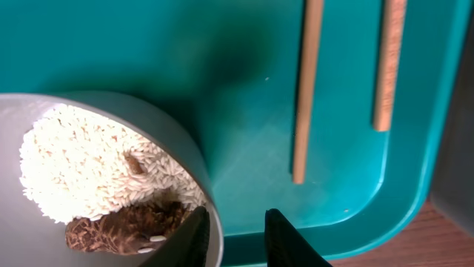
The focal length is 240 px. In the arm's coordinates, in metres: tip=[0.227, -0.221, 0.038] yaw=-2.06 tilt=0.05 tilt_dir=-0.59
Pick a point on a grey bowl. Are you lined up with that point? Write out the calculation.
Grey bowl: pixel (33, 247)
Spot straight below the gripper: (235, 163)
Gap right in the image ≈ -0.108 m
Gap up in the image ≈ -0.038 m
Image right, in the arm's axes = (cos(yaw), sin(yaw)) = (cos(-2.06), sin(-2.06)) = (-0.470, -0.883)
Image up, in the arm's axes = (-sin(yaw), cos(yaw)) = (0.883, -0.470)
Move = gap right × image right + gap up × image up = -0.108 × (-0.470, -0.883) + (-0.038) × (0.883, -0.470) = (0.017, 0.113) m
Goal = tip + move = (0.227, -0.221) + (0.017, 0.113) = (0.244, -0.108) m
Distance to move = √(0.017² + 0.113²) = 0.114 m
Lined up (within 0.02 m)? 0.114 ≥ 0.02, so no
